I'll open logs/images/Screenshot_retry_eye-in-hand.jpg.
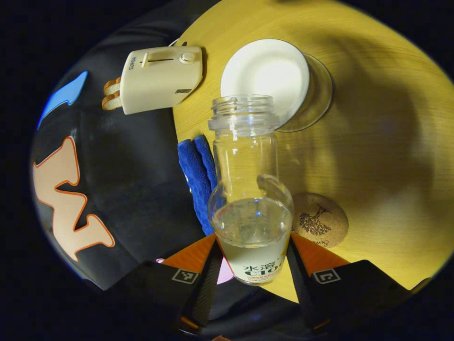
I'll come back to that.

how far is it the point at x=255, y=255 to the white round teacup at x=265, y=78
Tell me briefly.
It's about 180 millimetres.
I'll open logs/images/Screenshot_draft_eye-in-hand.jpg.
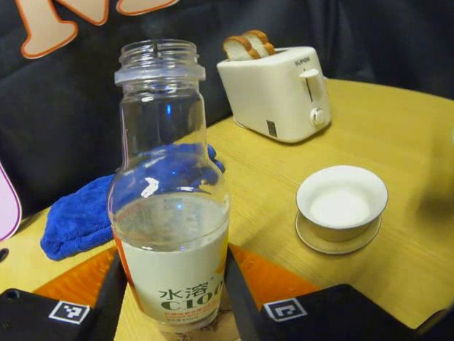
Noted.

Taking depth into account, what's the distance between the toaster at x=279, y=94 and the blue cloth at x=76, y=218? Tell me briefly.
It's about 370 millimetres.
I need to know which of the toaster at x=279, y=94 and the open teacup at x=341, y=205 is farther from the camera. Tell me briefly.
The toaster is more distant.
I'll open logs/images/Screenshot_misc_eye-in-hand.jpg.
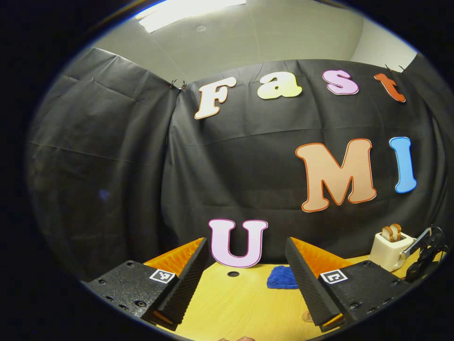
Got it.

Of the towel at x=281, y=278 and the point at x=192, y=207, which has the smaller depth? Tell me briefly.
The towel at x=281, y=278 is nearer.
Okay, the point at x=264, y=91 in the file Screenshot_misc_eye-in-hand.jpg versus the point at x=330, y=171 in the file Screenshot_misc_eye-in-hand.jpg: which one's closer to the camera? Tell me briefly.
The closer one is the point at x=330, y=171 in the file Screenshot_misc_eye-in-hand.jpg.
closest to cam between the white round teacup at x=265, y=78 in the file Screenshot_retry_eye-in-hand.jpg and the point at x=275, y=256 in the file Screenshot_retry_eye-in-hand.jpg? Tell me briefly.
The point at x=275, y=256 in the file Screenshot_retry_eye-in-hand.jpg is the nearer one.
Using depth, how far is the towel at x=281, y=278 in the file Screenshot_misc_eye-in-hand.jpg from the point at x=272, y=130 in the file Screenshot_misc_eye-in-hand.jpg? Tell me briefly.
I get 725 millimetres.
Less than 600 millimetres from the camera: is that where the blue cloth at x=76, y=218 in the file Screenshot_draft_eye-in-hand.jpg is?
yes
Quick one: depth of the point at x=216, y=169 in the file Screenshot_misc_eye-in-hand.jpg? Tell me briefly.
Around 756 millimetres.
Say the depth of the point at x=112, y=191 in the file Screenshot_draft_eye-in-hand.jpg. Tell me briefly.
Somewhere near 90 millimetres.
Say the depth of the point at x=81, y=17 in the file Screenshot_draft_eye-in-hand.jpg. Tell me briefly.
I'd say 278 millimetres.
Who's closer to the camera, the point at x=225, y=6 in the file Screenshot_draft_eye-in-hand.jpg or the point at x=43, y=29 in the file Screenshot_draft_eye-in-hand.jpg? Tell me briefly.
Closer: the point at x=43, y=29 in the file Screenshot_draft_eye-in-hand.jpg
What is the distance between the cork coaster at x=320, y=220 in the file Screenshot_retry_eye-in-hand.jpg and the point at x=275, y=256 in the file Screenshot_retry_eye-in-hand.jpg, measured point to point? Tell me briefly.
Straight line: 84 millimetres.
